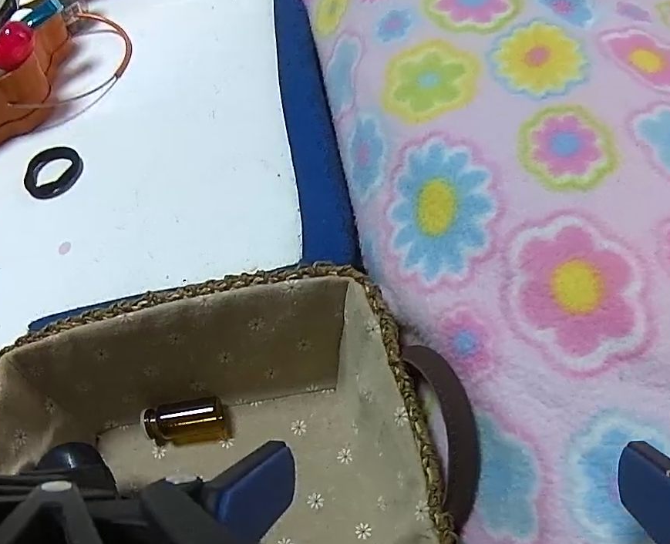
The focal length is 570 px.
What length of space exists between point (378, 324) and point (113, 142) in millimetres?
282

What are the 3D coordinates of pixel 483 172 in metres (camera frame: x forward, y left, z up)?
(0.268, -0.070, 0.049)

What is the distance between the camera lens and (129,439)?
0.344 meters

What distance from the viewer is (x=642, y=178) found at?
235mm

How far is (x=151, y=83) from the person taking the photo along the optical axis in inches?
18.31

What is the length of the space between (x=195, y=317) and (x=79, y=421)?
0.120 m

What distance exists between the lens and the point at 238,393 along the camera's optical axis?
34.3 cm

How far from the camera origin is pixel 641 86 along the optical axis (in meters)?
0.271

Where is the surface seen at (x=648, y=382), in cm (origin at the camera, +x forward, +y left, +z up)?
(19.1, -11.7, -4.1)

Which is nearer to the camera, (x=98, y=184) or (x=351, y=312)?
(x=351, y=312)

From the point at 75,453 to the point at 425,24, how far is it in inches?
12.96

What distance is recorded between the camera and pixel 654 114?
0.844ft

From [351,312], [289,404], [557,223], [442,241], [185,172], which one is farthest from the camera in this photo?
[185,172]

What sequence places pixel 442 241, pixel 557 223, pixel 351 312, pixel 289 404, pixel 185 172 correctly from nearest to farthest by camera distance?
pixel 557 223
pixel 442 241
pixel 351 312
pixel 289 404
pixel 185 172

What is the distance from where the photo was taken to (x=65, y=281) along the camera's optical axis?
0.358 metres

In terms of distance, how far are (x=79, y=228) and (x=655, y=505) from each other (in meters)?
0.385

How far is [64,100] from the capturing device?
1.541ft

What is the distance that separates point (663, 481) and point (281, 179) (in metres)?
0.325

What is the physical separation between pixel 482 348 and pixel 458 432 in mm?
36

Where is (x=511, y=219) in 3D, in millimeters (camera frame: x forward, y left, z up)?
(248, -78, 24)

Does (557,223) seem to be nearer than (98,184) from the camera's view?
Yes

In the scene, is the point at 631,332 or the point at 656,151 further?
the point at 656,151

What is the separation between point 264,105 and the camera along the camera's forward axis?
43.2cm
